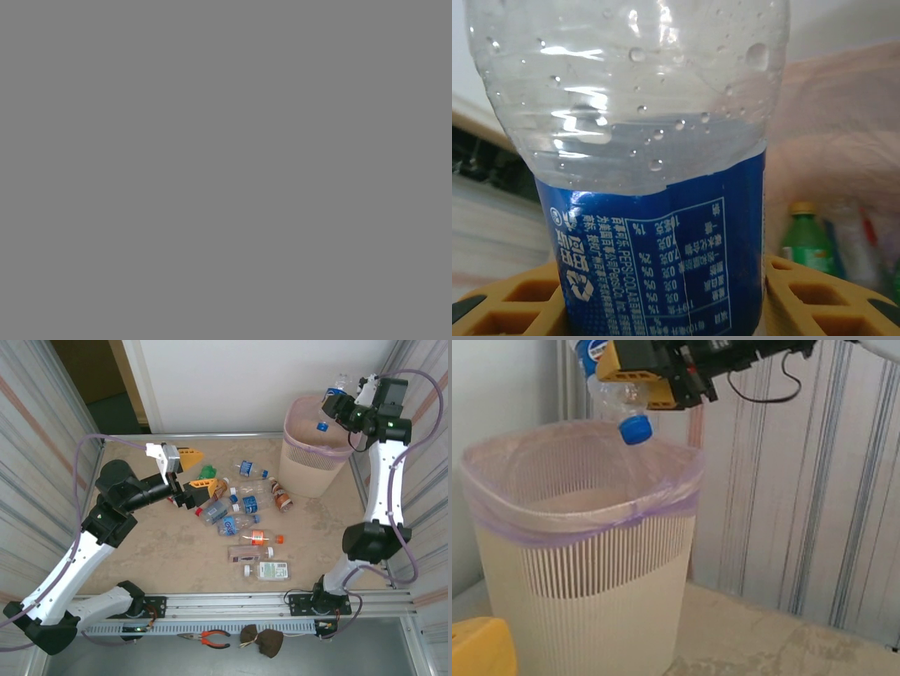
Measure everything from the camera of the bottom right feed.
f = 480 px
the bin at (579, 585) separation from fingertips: 42.9 cm
